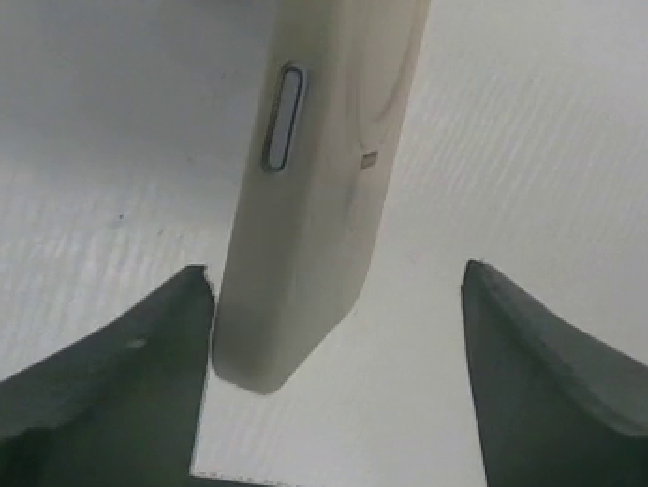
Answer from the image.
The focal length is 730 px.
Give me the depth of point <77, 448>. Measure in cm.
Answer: Around 7.8 cm.
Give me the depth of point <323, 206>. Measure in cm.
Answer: Around 12.9 cm.
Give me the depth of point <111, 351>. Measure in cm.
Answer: Around 10.0 cm.
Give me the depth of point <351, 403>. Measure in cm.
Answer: Around 26.6 cm.
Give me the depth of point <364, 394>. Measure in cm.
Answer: Around 26.6 cm.
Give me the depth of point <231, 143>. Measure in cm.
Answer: Around 21.5 cm.
